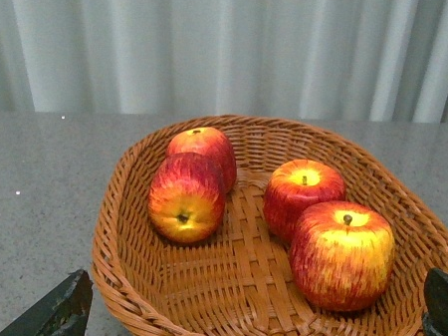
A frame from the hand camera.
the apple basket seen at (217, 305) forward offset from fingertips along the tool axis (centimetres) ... 13
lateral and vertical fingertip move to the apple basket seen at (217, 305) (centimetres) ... left by 1 / down by 14
